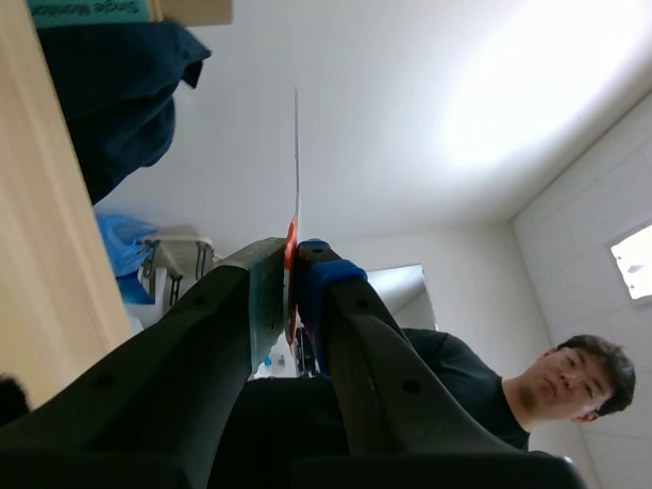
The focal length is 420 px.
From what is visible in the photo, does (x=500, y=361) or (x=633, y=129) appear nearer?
(x=633, y=129)

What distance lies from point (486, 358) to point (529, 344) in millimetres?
270

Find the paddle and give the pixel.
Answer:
(297, 183)

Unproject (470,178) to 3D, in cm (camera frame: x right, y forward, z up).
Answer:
(70.6, 201.6, 32.5)

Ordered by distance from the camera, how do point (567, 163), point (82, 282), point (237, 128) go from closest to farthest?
point (82, 282) → point (237, 128) → point (567, 163)

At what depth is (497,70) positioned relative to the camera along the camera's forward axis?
136.3 cm

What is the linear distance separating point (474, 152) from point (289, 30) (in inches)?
40.94

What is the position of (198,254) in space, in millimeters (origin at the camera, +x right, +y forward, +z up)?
(-632, 2071, -50)

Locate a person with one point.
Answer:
[496, 399]

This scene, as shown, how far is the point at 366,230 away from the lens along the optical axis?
7.956 ft

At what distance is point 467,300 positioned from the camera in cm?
249.5

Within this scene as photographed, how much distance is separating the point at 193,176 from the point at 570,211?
1.813m

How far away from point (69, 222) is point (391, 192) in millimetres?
1735

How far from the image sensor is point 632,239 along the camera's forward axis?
1699 mm

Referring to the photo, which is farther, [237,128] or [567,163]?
[567,163]

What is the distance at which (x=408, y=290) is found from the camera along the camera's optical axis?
2693mm

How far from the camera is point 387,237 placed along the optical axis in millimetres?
2579

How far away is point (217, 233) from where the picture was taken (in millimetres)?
2180

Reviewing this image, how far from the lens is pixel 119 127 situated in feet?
1.887
